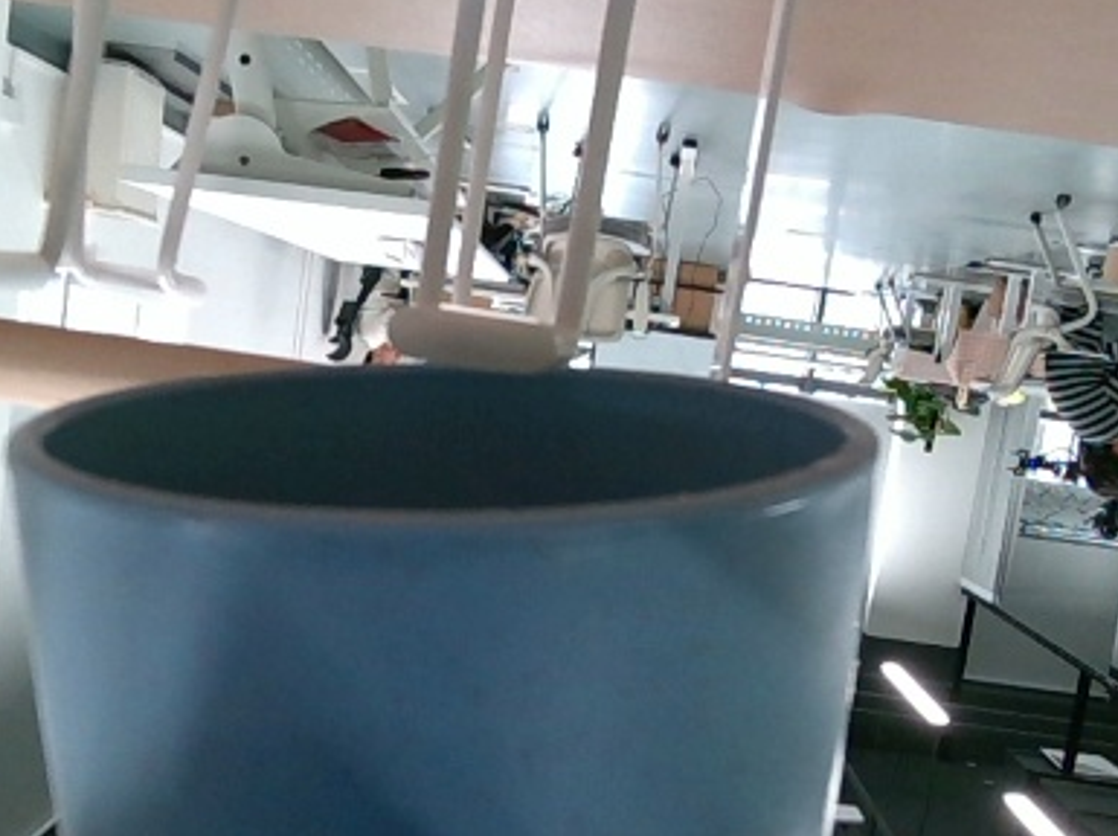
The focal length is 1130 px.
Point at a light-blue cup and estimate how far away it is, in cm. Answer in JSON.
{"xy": [448, 677], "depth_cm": 7.7}
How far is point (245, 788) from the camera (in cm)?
8.0
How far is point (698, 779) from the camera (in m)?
0.085
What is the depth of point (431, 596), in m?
0.075
